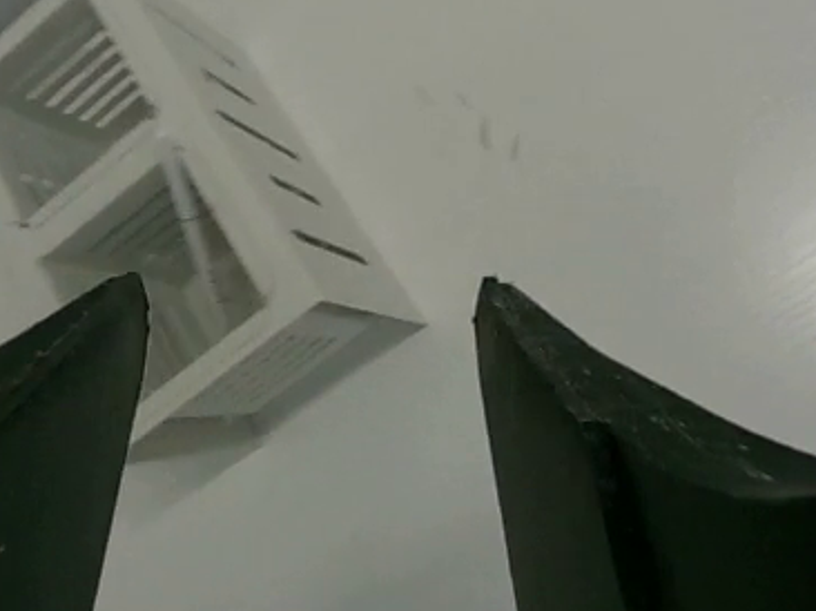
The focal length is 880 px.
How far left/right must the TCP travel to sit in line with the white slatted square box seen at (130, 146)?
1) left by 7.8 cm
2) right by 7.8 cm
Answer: 1
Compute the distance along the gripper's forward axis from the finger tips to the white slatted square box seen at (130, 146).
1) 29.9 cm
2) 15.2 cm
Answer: 2
